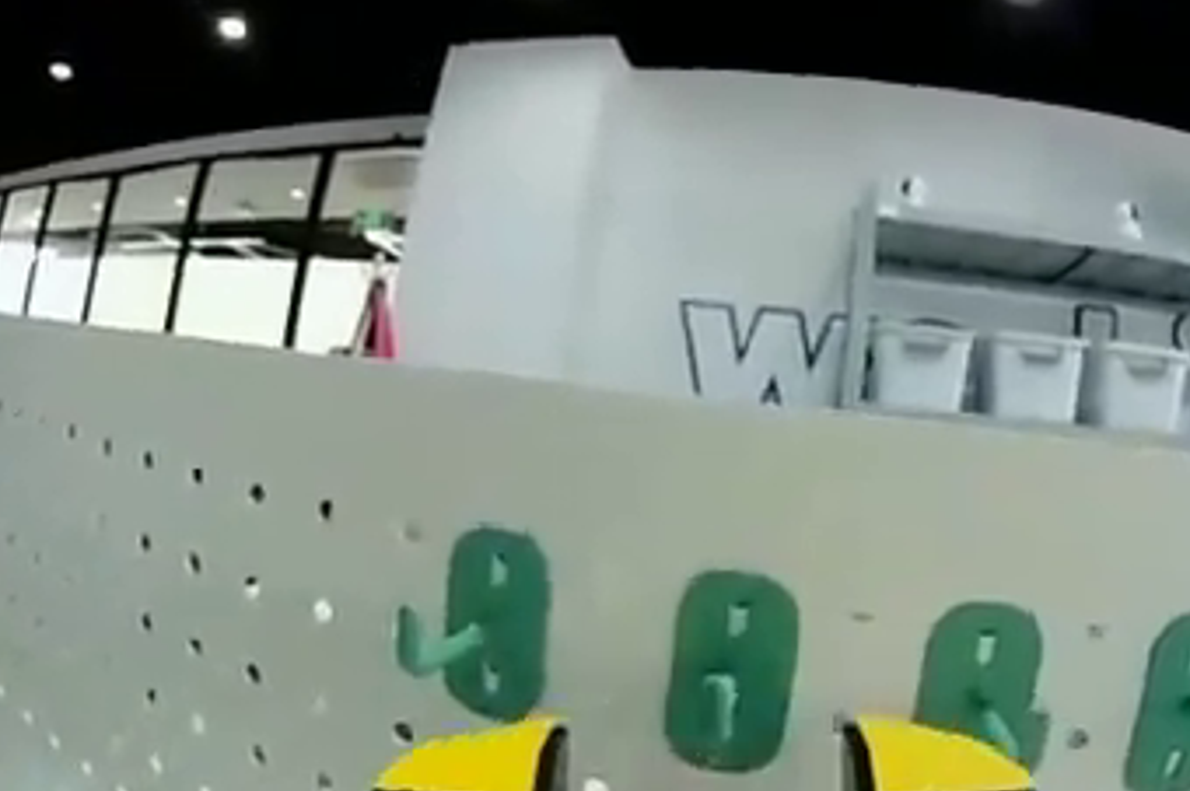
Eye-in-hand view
Prompt: Could you tell me whether the green hook would fit into a gap 6.3 centimetres wide? Format: JSON
Response: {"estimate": true}

Prompt: The white perforated mounting plate @ (x=134, y=638) is how far from the green hook @ (x=733, y=670)? Measure in centimeters. Format: JSON
Response: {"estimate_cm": 19}

